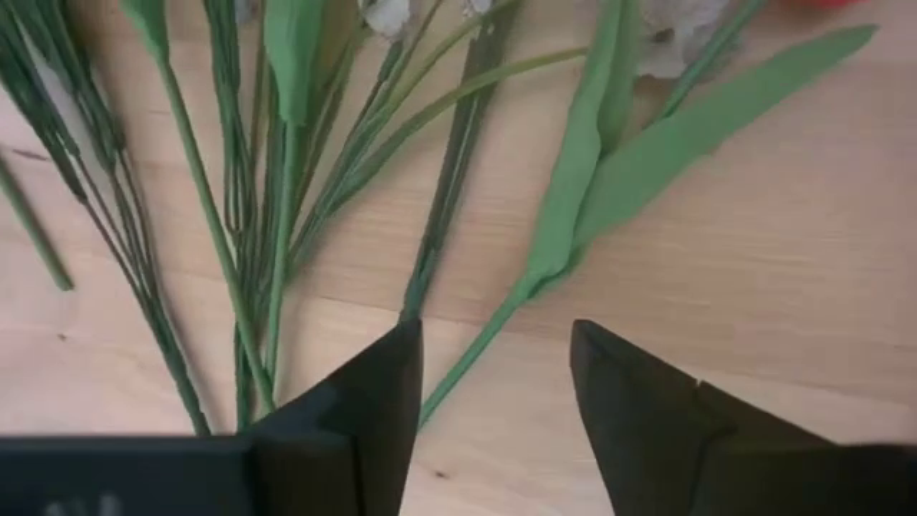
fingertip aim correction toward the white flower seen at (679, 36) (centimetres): right 5.3; up 6.7
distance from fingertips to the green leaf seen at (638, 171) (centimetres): 6.3
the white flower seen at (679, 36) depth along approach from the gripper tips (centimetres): 4.8
